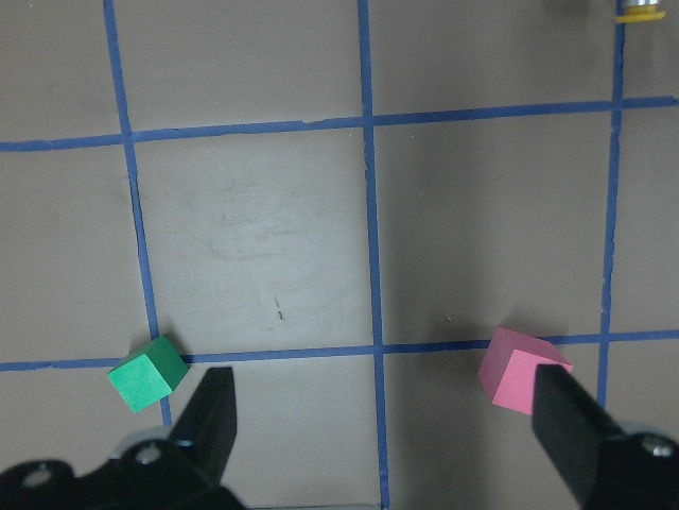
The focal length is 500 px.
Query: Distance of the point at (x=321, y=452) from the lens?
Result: approximately 22.0 in
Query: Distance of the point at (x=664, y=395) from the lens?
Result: approximately 21.2 in
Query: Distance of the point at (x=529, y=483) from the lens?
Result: approximately 22.2 in
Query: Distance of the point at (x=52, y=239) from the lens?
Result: approximately 20.2 in
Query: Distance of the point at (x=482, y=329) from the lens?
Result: approximately 20.7 in
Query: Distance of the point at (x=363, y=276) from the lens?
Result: approximately 20.3 in
